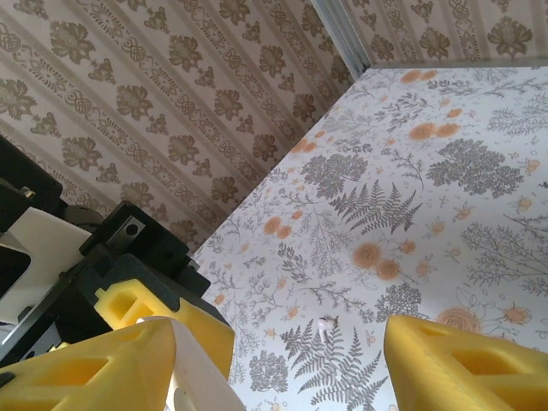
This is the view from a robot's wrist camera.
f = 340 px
[request] to reach the case lid at pixel (201,372) the gripper should move how much each direction in its frame
(a) 0.9 in right, 0.5 in down, 0.1 in back
(b) 0.9 in left, 0.5 in down, 0.1 in back
[reply] (b)
